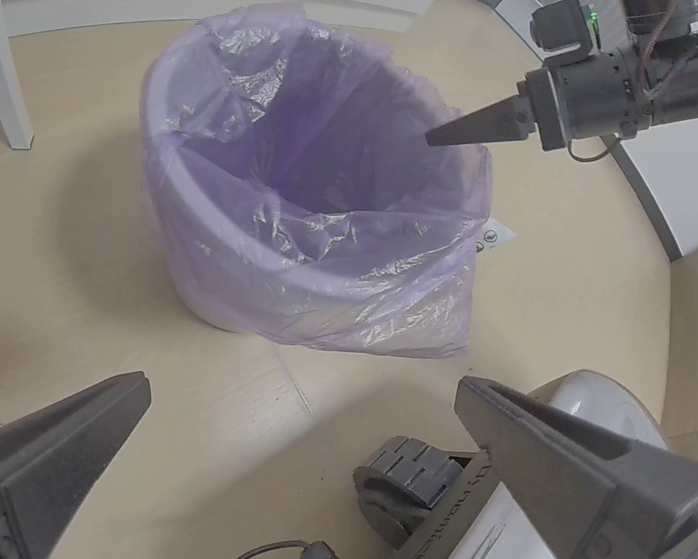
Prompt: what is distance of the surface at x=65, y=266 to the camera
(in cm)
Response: 27.7 cm or so.

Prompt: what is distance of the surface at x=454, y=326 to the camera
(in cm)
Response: Close to 20.7 cm.

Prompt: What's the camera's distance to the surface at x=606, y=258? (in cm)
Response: 101.2 cm.

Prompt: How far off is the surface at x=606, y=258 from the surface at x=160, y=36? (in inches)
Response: Somewhere around 53.9 in.

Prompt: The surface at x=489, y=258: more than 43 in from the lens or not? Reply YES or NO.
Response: NO.

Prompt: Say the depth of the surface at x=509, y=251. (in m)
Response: Around 0.676 m.

